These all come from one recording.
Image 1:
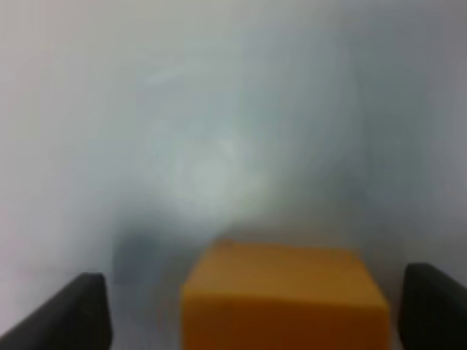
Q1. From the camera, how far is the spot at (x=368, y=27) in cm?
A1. 11.9 centimetres

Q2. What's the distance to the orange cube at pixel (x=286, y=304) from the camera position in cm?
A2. 9.2 centimetres

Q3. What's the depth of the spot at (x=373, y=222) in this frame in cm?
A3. 12.7 centimetres

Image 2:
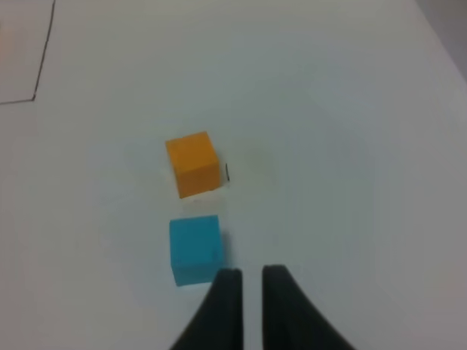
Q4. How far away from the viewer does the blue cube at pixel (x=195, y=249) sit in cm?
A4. 35.1 centimetres

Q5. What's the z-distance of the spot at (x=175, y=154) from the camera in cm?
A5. 40.5 centimetres

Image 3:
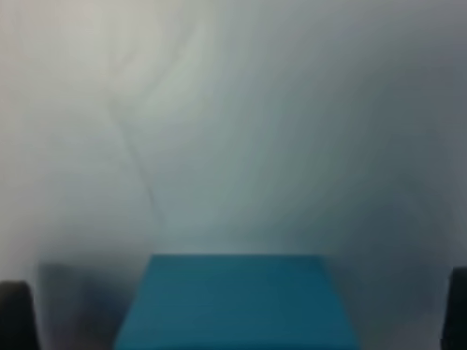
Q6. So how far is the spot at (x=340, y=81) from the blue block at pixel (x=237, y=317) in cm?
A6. 5.4 centimetres

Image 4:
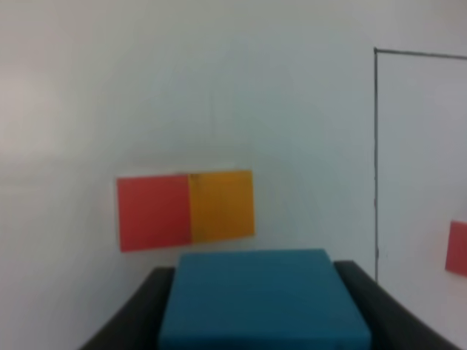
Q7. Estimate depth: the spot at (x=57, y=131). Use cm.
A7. 27.2 centimetres

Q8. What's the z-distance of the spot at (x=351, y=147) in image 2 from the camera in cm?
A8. 46.2 centimetres

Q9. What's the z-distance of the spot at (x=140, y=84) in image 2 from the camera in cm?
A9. 52.1 centimetres

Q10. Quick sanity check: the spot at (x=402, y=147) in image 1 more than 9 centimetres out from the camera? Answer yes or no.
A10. yes

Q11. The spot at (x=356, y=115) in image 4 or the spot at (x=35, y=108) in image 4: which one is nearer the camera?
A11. the spot at (x=35, y=108) in image 4

